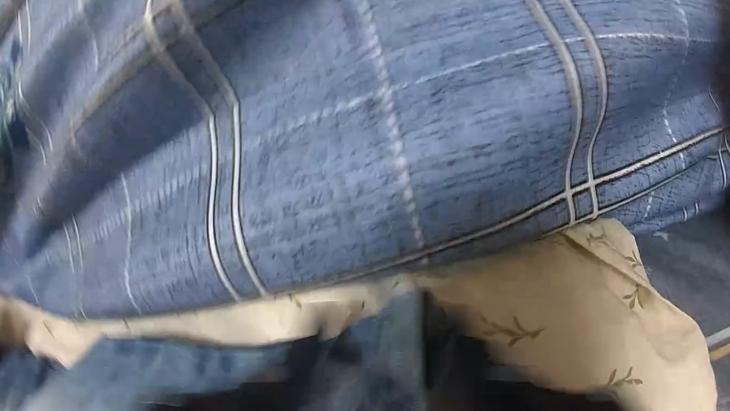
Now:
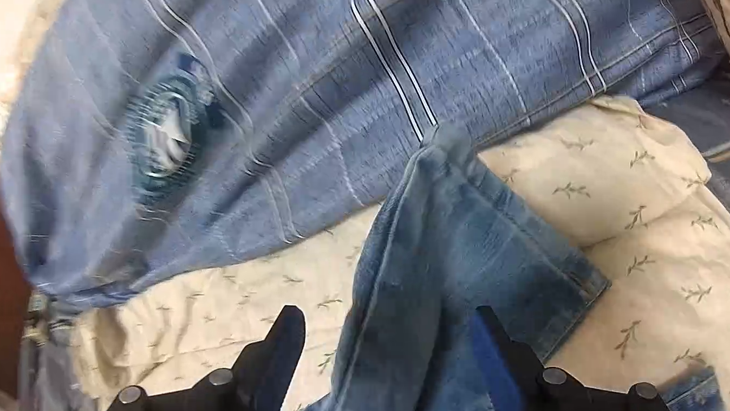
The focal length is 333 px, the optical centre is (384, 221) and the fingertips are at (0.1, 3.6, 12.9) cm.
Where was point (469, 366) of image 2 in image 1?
out of view
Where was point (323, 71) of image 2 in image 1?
[93, 104]
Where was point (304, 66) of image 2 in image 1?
[90, 85]
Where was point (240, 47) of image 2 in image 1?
[50, 42]
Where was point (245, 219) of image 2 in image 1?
[48, 271]
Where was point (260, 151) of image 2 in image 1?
[45, 196]
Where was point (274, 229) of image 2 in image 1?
[69, 297]
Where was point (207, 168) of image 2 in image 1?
[22, 193]
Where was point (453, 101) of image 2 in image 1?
[278, 198]
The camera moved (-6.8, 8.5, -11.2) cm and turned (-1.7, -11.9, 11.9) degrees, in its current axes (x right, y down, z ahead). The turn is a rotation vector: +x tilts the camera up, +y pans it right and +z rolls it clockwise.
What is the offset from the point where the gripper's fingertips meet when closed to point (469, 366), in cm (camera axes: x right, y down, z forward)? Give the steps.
In image 1: out of view, so can't triangulate
Depth ≈ 18.0 cm
Right of the camera ≈ 5.1 cm
Down from the camera ≈ 8.6 cm
Offset = (right, down, depth) − fingertips = (5.1, 8.6, 18.0) − (0.1, 3.6, 12.9) = (5.0, 5.0, 5.1) cm
Between the fingers? no
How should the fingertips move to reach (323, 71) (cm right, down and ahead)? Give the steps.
In image 1: (93, 104)
Lens distortion: too large to triangulate
Depth ≈ 24.9 cm
Right of the camera ≈ -5.0 cm
Down from the camera ≈ -12.2 cm
Offset = (right, down, depth) − fingertips = (-5.0, -12.2, 24.9) − (0.1, 3.6, 12.9) = (-5.1, -15.8, 12.0) cm
Between the fingers? no
